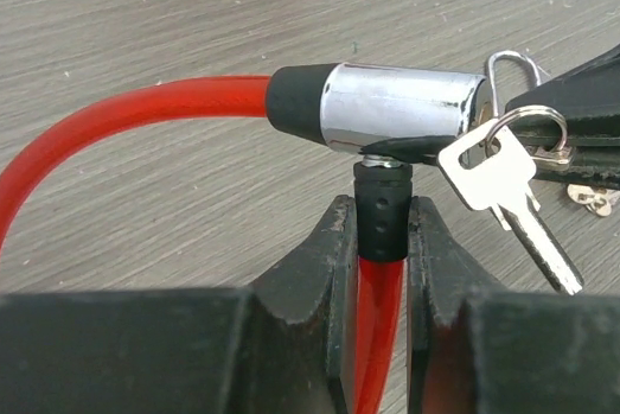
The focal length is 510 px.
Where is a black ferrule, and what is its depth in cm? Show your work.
Pixel: (382, 184)
Edges: (383, 167), (383, 261)
Size in pixels = 261 − 167 = 94 px
Actual size ≈ 2.5 cm
Depth = focal length × actual size / size in pixels = 510 × 2.5 / 94 = 13.6 cm
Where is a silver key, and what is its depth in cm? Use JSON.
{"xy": [490, 186], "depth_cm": 11.2}
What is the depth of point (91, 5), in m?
0.37
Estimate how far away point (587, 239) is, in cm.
35.0
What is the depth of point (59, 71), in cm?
33.5
